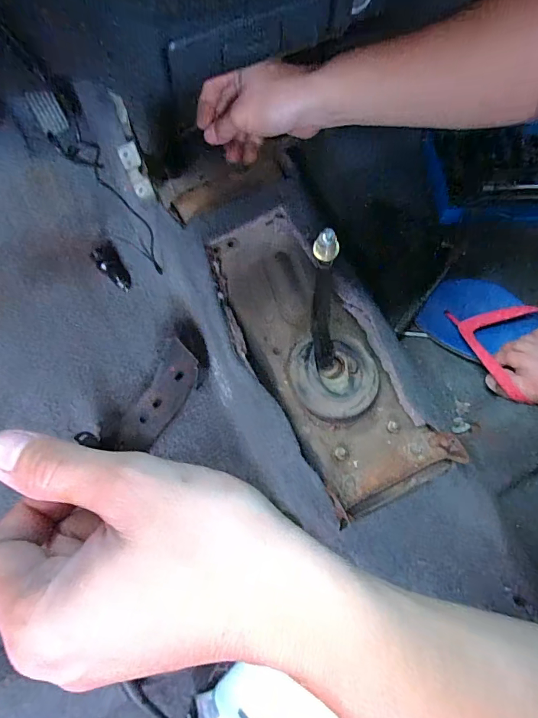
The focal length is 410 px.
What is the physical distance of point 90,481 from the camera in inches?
5.95

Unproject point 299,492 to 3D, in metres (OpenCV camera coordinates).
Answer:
(0.032, 0.142, 0.436)

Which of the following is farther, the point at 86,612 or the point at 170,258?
the point at 170,258

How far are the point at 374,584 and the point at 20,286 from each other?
0.69 meters

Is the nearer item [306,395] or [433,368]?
[306,395]

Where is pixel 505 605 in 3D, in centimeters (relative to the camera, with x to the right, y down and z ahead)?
(22.2, 23.1, 38.4)

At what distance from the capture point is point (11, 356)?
24.28 inches

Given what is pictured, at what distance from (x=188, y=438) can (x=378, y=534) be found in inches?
11.07

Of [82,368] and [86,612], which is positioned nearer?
[86,612]

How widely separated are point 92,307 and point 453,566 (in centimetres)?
59.4

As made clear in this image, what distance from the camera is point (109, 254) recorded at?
25.47 inches

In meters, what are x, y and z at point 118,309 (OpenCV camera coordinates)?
(-0.236, -0.077, 0.642)

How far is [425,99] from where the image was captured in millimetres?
357

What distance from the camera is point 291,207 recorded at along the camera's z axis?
62.6 centimetres

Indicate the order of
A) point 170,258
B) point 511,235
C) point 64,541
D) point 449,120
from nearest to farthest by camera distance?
1. point 64,541
2. point 449,120
3. point 170,258
4. point 511,235

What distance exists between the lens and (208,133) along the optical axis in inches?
17.46

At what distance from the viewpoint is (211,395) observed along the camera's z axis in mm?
573

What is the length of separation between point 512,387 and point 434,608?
440mm

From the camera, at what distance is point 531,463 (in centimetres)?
52.4

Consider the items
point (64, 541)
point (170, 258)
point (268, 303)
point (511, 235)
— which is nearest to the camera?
point (64, 541)

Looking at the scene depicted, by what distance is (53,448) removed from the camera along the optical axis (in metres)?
0.16

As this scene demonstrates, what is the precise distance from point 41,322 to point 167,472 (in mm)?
591

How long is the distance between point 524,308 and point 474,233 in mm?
167
